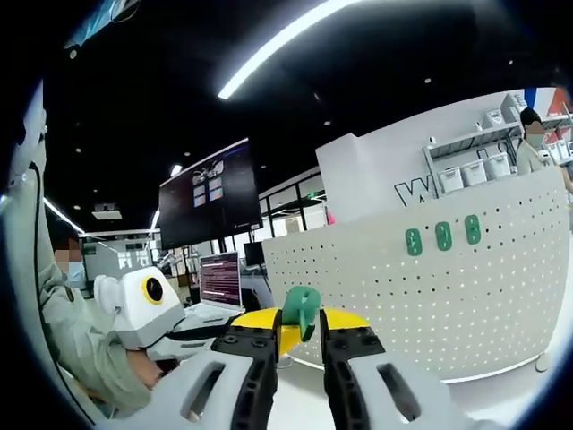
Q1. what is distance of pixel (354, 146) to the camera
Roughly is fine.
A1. 267 cm

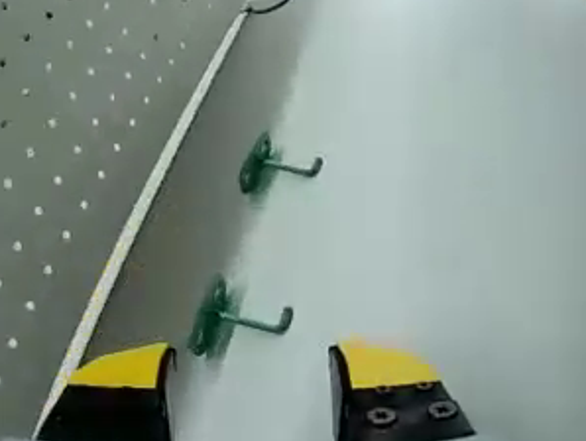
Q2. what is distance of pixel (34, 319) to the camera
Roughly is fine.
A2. 21 cm

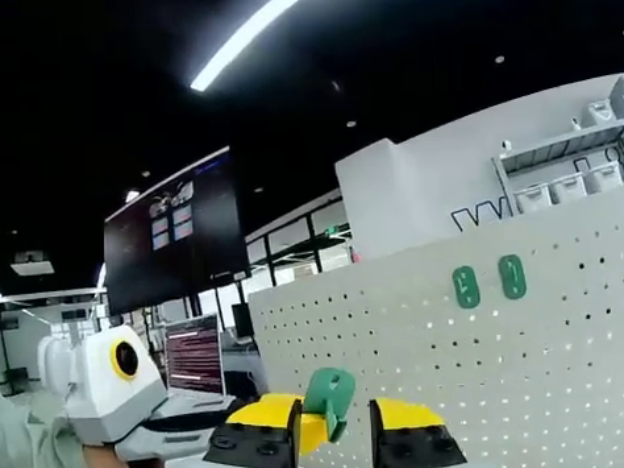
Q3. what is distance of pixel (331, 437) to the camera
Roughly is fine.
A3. 11 cm

